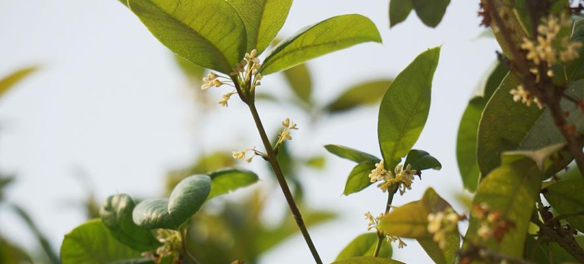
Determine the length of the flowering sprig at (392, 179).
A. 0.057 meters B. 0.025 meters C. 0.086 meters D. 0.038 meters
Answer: B. 0.025 meters
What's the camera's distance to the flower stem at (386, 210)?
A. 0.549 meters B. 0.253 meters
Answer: A. 0.549 meters
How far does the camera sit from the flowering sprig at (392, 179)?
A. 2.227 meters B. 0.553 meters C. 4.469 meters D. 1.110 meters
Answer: B. 0.553 meters
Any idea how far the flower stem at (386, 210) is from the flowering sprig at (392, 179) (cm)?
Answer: 1.8 centimeters
